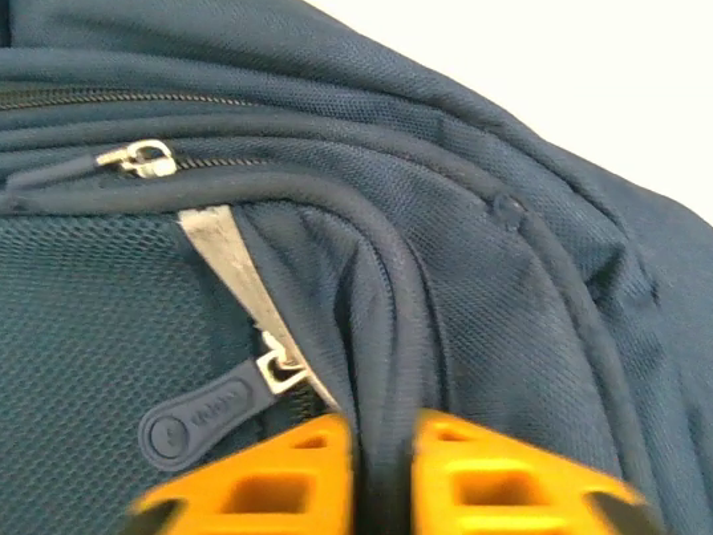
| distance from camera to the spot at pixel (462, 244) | 0.10 m |
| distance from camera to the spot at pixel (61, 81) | 0.12 m |
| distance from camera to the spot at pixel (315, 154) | 0.10 m |
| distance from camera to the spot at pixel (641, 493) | 0.09 m |
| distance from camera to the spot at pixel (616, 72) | 0.14 m |
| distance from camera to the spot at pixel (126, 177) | 0.10 m |
